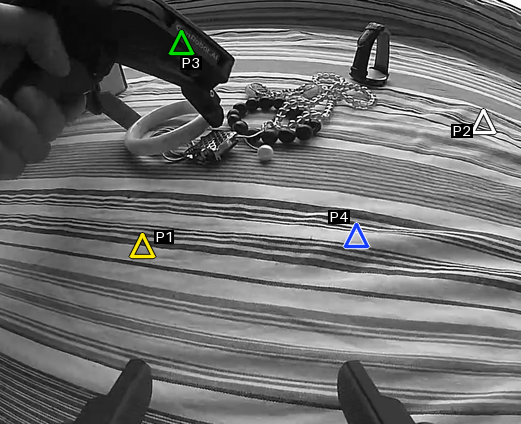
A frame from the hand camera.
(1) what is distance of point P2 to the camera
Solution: Somewhere near 29.6 cm.
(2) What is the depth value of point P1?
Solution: 18.9 cm.
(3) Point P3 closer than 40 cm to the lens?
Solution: yep
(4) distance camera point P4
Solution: Maybe 18.6 cm.
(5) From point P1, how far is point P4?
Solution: 12.4 cm or so.
